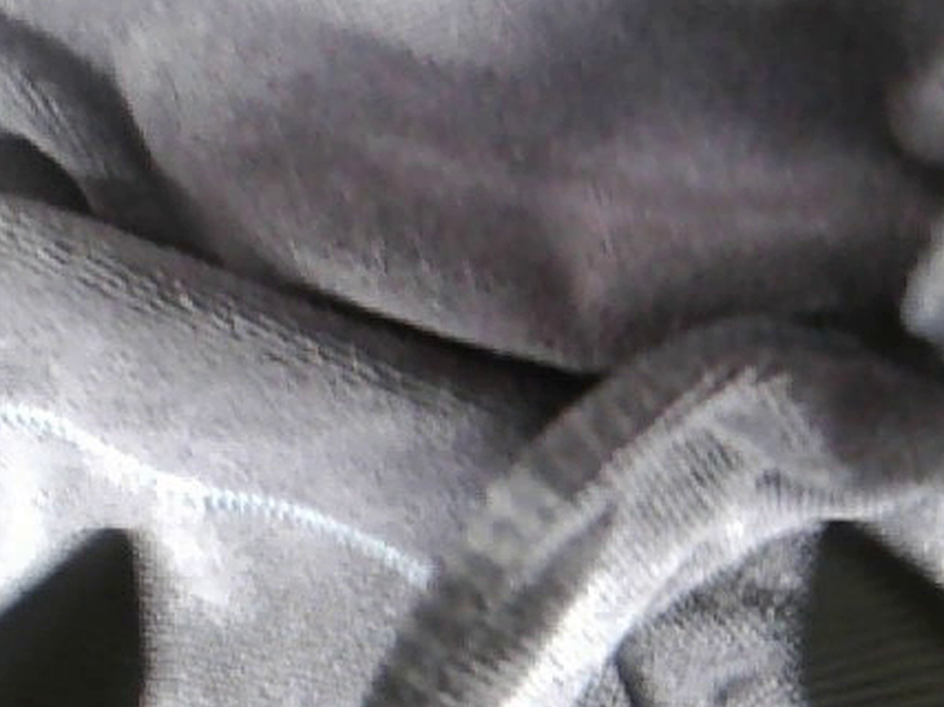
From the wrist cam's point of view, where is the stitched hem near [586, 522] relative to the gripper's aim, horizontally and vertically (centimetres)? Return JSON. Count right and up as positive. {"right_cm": 1.2, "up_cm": 1.4}
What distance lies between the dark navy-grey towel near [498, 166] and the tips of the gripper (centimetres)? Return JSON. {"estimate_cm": 5.8}
